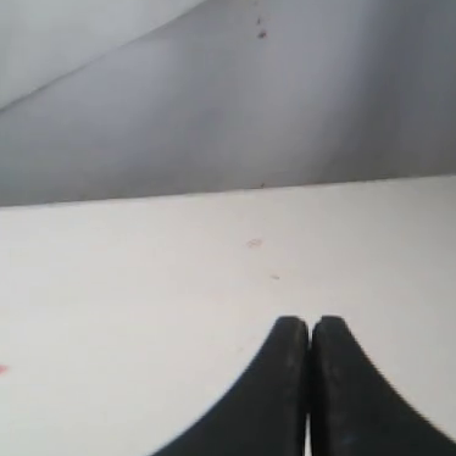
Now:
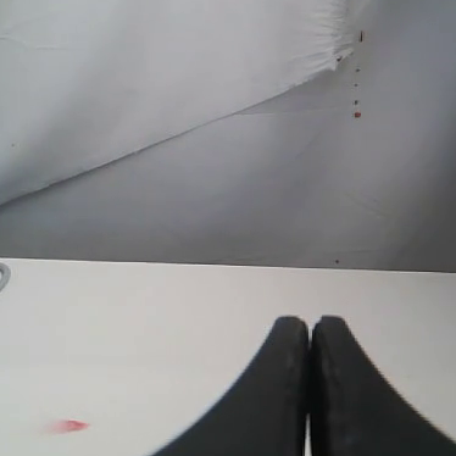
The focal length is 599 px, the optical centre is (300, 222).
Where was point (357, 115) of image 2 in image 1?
[263, 35]
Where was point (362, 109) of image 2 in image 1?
[267, 28]
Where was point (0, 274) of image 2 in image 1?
out of view
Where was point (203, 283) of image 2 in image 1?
[119, 221]
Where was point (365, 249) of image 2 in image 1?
[288, 174]
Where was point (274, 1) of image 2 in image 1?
out of view
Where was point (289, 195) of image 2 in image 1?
[205, 124]
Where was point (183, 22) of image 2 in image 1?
out of view
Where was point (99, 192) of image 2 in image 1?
out of view
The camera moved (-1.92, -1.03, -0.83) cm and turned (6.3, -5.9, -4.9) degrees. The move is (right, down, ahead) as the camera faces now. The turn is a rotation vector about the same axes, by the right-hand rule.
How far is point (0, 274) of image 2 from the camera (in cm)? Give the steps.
In image 1: out of view, so can't triangulate
Depth: about 64.3 cm
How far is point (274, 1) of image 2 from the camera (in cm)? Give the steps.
In image 1: out of view, so can't triangulate
Depth: about 68.1 cm
